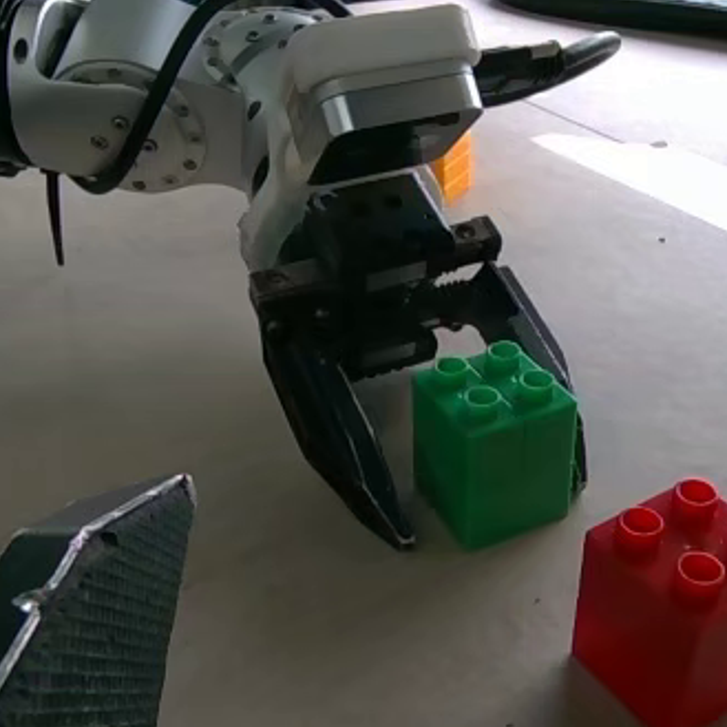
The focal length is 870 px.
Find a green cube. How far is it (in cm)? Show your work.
Pixel: (496, 423)
Opposite edges: (494, 345), (494, 542)
Size in pixels = 542 − 345 = 197 px
True size ≈ 5.0 cm
Distance = focal length × true size / size in pixels = 870 × 5.0 / 197 = 22.1 cm
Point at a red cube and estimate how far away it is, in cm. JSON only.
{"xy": [688, 588], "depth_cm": 15.7}
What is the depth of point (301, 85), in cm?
20.5
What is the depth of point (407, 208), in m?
0.24
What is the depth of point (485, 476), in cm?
21.0
